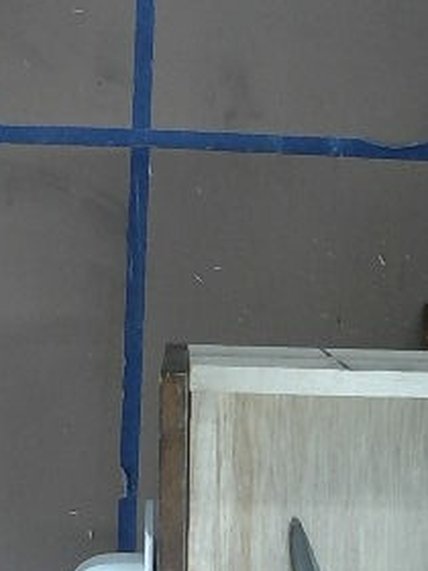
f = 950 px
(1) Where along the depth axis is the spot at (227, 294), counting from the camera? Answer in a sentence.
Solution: The distance between the lens and the spot at (227, 294) is 500 mm.
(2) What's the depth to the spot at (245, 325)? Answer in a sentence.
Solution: From the lens, the spot at (245, 325) is about 502 mm away.
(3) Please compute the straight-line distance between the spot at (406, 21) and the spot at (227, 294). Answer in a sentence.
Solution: As the crow flies, the spot at (406, 21) to the spot at (227, 294) is 173 mm.
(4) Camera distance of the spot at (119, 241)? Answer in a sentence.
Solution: The z-distance from the camera to the spot at (119, 241) is 492 mm.
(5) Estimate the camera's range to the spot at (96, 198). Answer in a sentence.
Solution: In camera coordinates, the spot at (96, 198) has a depth of 490 mm.
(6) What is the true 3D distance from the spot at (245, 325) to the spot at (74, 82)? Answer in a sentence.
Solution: Between the spot at (245, 325) and the spot at (74, 82), the distance is 155 mm.
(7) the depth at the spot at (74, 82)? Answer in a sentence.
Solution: Measured from the camera, the spot at (74, 82) is 484 mm away.
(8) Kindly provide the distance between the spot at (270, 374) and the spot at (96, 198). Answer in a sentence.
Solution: A straight line from the spot at (270, 374) to the spot at (96, 198) would be 191 mm long.
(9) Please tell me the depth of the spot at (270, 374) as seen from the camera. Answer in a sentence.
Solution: From where the picture was taken, the spot at (270, 374) is about 333 mm away.
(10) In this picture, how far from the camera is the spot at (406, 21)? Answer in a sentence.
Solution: Measured from the camera, the spot at (406, 21) is 502 mm away.
